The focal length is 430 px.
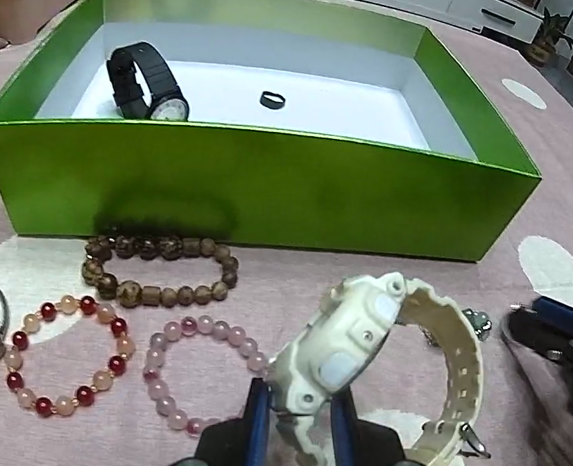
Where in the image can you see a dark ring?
(272,99)

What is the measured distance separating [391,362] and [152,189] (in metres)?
0.138

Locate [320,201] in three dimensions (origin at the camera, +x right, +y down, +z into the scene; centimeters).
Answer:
(1.6, -1.5, 20.0)

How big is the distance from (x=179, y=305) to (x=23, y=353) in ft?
0.255

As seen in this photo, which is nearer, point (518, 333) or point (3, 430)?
point (3, 430)

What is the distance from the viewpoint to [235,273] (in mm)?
203

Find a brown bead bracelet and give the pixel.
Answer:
(158, 272)

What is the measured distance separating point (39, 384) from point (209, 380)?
0.076 metres

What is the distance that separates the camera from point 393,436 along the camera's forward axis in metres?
0.087

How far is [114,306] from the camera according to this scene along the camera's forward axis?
0.610 feet

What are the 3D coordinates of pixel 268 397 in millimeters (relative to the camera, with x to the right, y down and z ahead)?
(-5, 42, 104)

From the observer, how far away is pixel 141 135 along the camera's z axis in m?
0.163

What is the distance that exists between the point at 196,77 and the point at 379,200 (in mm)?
205

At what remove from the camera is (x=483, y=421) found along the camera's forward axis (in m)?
0.178

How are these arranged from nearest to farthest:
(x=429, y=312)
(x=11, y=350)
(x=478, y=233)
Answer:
(x=429, y=312), (x=11, y=350), (x=478, y=233)

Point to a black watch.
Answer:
(145, 80)

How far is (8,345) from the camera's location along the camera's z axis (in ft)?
0.524

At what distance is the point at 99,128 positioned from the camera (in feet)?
0.517

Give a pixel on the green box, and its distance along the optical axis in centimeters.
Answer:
(256,187), 19.1 centimeters

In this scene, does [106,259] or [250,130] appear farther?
[106,259]

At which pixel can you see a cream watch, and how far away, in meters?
[354, 342], 0.096 meters

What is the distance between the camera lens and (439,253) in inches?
9.38
